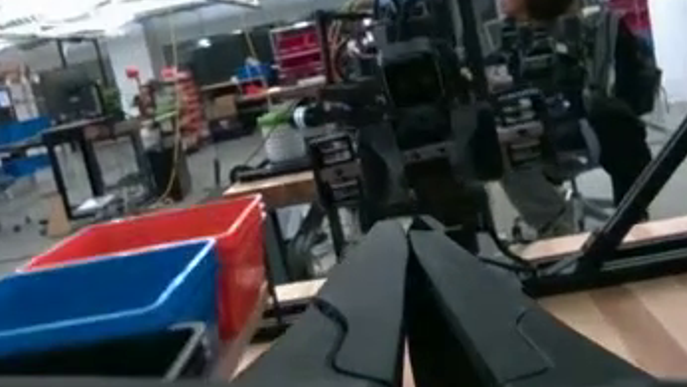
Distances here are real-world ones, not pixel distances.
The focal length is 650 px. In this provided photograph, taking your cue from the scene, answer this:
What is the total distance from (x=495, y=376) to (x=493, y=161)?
42.1 centimetres

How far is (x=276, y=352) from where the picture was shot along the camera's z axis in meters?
0.064

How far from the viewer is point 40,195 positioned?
581.2cm

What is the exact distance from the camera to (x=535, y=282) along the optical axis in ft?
2.386

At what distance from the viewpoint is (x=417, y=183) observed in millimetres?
510

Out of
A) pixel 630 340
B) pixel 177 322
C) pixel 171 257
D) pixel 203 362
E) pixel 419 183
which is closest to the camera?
pixel 203 362

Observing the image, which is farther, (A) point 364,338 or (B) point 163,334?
(B) point 163,334

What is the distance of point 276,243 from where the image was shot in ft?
7.004

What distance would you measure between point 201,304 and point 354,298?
313mm

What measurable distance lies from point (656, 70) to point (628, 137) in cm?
45.7

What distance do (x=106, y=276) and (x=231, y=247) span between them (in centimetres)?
7.9

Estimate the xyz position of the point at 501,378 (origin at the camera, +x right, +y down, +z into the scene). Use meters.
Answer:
(0.015, 0.017, 0.061)

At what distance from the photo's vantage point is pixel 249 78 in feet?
18.408

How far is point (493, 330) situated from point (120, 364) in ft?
0.901

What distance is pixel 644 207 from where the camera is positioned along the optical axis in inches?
27.39

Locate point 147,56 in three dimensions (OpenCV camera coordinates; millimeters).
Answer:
(-1760, -1238, 5732)

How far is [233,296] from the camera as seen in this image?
432mm

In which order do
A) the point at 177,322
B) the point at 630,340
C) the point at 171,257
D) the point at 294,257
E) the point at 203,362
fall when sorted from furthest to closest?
the point at 294,257 > the point at 630,340 > the point at 171,257 > the point at 177,322 > the point at 203,362

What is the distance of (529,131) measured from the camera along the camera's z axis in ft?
1.599

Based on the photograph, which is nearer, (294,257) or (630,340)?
(630,340)

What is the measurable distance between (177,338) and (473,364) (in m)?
0.257

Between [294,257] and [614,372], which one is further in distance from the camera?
[294,257]

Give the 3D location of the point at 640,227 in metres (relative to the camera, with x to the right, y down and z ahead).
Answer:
(0.390, 0.044, 0.842)
